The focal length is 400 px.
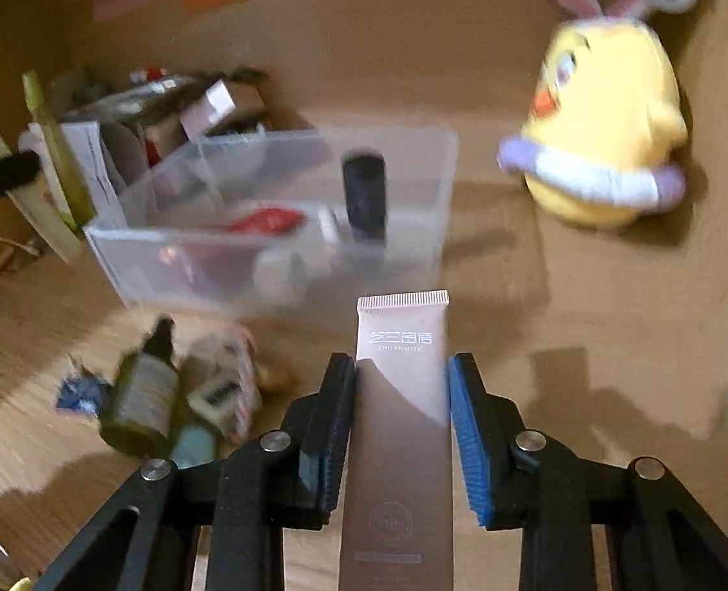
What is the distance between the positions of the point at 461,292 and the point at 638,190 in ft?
0.466

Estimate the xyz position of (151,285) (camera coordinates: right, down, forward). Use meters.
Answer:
(-0.163, -0.005, 0.274)

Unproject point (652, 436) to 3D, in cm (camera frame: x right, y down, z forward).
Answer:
(15.1, 7.9, 16.2)

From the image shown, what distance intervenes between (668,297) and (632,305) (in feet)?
0.121

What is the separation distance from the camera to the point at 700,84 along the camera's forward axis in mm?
193

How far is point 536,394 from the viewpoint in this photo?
19.8cm

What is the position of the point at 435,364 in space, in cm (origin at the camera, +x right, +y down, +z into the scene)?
(2.2, 2.2, 12.3)

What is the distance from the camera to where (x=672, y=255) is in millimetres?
260

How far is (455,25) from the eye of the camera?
321 millimetres

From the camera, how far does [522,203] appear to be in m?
0.342

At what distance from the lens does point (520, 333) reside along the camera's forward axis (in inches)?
9.14

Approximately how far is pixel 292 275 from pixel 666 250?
0.988ft

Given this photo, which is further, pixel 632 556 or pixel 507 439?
pixel 507 439

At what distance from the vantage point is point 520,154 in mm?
264

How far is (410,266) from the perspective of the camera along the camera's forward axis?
193 mm

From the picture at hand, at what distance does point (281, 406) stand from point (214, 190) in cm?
26.5

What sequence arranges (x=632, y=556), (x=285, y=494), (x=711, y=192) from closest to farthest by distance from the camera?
(x=632, y=556) → (x=285, y=494) → (x=711, y=192)

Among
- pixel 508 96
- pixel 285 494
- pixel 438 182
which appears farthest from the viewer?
pixel 508 96

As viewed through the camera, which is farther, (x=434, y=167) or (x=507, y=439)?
(x=434, y=167)

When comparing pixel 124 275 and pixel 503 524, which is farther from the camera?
pixel 124 275

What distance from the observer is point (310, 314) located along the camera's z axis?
0.244 m

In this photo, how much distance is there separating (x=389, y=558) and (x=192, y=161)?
0.372 m

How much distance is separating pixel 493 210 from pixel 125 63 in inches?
20.73
